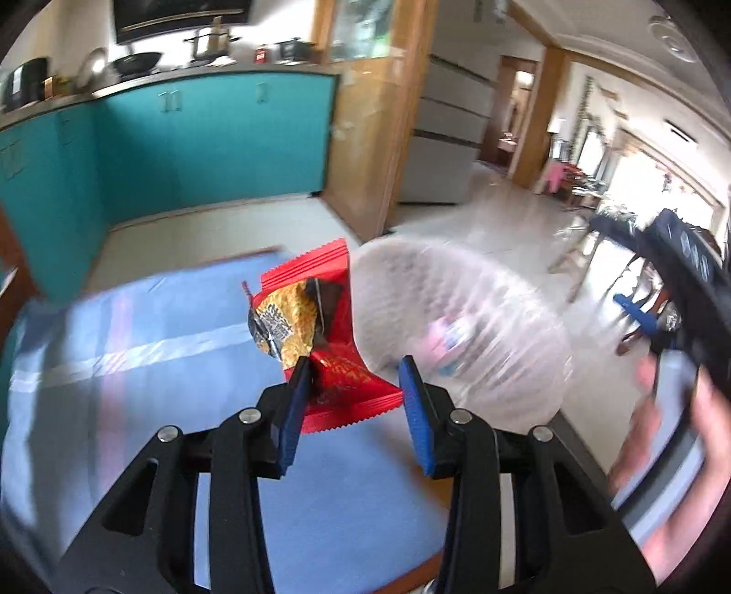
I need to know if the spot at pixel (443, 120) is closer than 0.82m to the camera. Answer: no
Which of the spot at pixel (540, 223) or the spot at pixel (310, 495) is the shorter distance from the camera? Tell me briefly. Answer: The spot at pixel (310, 495), it seems.
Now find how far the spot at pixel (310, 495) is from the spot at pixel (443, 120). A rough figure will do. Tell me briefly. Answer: Looks like 1.8m.
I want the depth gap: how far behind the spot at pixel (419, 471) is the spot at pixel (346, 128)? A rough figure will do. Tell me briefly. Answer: 1.0m farther.
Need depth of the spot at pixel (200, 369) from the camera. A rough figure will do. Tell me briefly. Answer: The camera is 0.2m from the spot at pixel (200, 369).
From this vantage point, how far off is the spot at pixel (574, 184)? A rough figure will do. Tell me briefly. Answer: It's 2.8m away.
